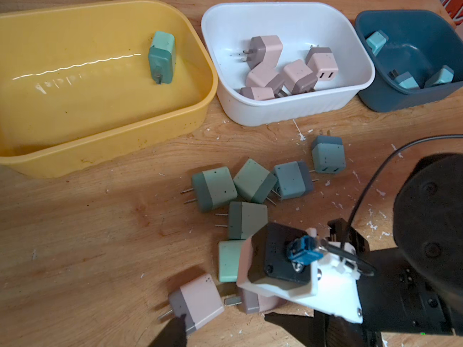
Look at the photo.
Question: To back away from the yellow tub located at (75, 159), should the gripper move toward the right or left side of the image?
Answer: right

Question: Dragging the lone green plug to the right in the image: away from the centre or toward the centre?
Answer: toward the centre

